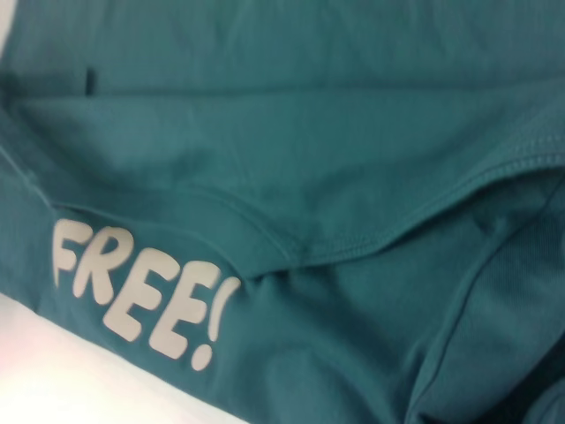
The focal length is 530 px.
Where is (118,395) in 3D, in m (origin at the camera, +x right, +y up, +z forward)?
(-0.100, -0.107, 0.319)

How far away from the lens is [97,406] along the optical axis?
1.074 feet

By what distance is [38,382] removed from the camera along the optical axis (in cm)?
36.4

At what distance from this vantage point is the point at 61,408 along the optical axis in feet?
1.133

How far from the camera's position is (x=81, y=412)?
13.16 inches

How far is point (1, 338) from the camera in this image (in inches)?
15.62

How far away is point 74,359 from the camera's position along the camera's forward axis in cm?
34.7

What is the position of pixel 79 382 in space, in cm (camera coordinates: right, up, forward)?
(-13.1, -10.7, 34.0)

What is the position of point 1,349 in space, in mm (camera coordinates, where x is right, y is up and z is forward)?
(-209, -99, 394)

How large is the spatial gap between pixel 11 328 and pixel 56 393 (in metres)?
0.074

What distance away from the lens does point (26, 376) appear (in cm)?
37.2

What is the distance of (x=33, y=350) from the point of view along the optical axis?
0.373 metres

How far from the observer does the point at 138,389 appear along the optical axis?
310 millimetres
